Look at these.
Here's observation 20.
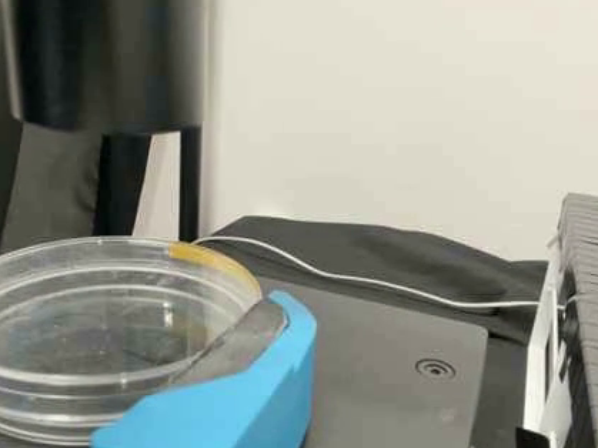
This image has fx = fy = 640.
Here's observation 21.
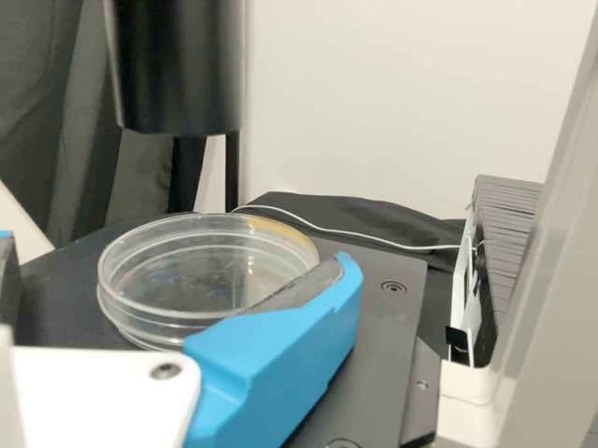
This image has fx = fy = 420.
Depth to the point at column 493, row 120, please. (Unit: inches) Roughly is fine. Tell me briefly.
Maybe 27 inches.
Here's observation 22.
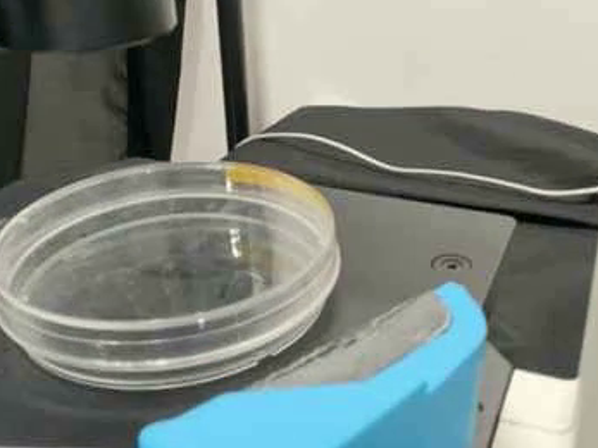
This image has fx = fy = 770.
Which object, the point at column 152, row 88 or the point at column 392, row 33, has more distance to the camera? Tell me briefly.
Looks like the point at column 152, row 88.
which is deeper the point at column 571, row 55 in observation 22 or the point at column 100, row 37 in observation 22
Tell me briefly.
The point at column 571, row 55 in observation 22, it's more distant.
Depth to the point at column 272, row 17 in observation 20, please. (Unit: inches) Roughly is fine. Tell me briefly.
Close to 30 inches.
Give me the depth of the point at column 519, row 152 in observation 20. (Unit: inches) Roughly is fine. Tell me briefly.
About 29 inches from the camera.
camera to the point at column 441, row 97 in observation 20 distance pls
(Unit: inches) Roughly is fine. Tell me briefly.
29 inches.
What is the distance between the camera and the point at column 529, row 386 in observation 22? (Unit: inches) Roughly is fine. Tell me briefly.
Somewhere near 8 inches.
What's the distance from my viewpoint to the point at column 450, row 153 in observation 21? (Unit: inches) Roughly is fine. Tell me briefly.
It's roughly 28 inches from the lens.
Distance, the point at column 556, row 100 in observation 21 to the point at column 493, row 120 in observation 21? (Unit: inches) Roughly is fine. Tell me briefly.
~3 inches
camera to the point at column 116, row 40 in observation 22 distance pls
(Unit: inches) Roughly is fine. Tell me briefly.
Somewhere near 7 inches.
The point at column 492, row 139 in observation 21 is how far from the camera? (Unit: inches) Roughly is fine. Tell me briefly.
The depth is 27 inches.
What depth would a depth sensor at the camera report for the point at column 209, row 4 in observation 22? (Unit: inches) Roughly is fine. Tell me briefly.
I'd say 40 inches.
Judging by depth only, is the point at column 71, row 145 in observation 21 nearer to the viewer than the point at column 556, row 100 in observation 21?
No.
